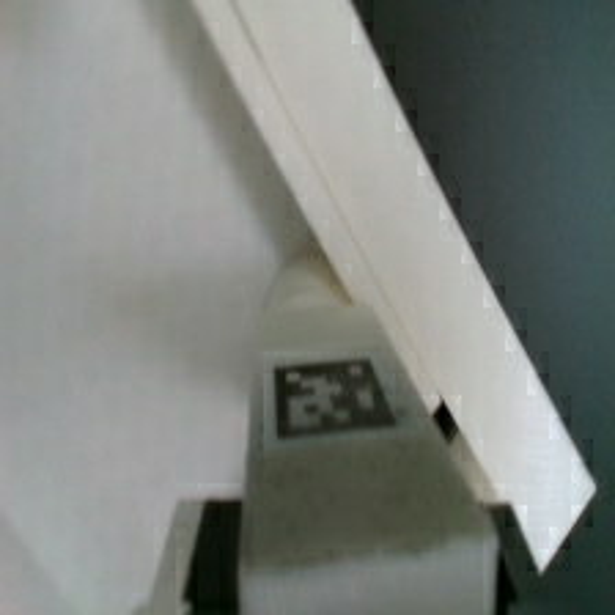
From the camera's point of view, which is nearer: the spot at (336, 253) or the spot at (536, 300)?
a) the spot at (536, 300) b) the spot at (336, 253)
Answer:
b) the spot at (336, 253)
Depth to the spot at (105, 426), please.
a) 0.29 metres b) 0.15 metres
Answer:
b) 0.15 metres
In terms of depth, which comes first from the camera: the spot at (141, 539) or the spot at (473, 451)?
a) the spot at (473, 451) b) the spot at (141, 539)
Answer:
a) the spot at (473, 451)
Could you tell me how far apart the spot at (336, 253) and the spot at (141, 539) really are?
a) 0.81 metres b) 0.40 metres c) 0.19 metres d) 0.09 metres
Answer:
d) 0.09 metres
